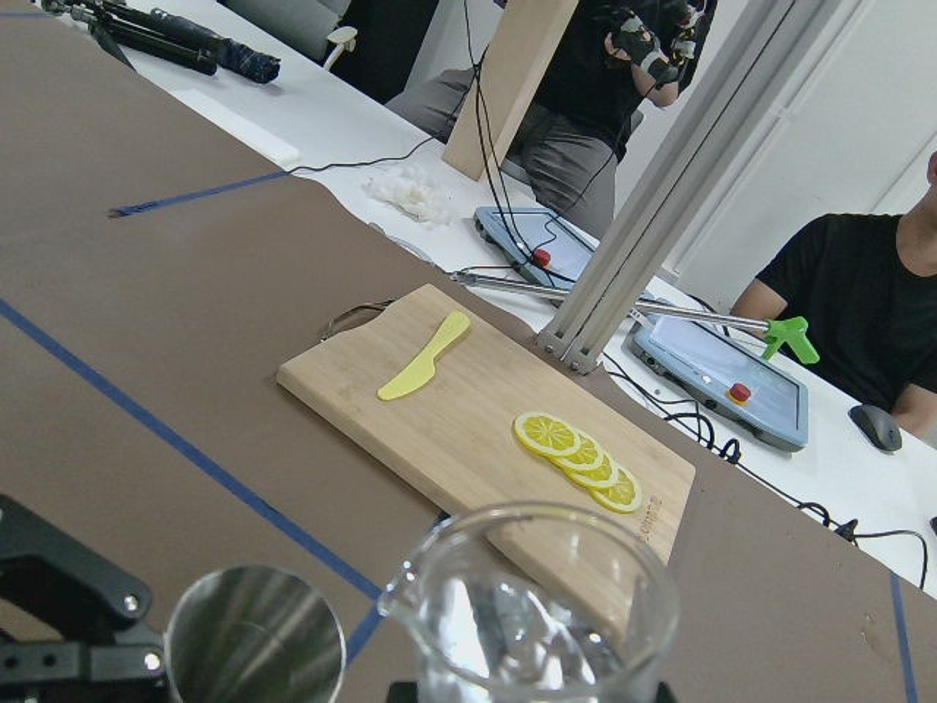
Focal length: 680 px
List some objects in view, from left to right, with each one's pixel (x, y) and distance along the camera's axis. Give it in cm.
black tripod: [182, 41]; 117.2 cm
crumpled white plastic: [409, 189]; 112.5 cm
yellow knife: [420, 369]; 58.6 cm
wooden cutting board: [451, 440]; 53.8 cm
blue tablet device: [517, 232]; 111.9 cm
yellow lemon slice: [540, 432]; 58.5 cm
yellow lemon slice: [589, 457]; 57.8 cm
yellow lemon slice: [606, 475]; 57.4 cm
yellow lemon slice: [625, 495]; 57.0 cm
blue tablet device: [715, 369]; 107.7 cm
black computer mouse: [874, 422]; 120.4 cm

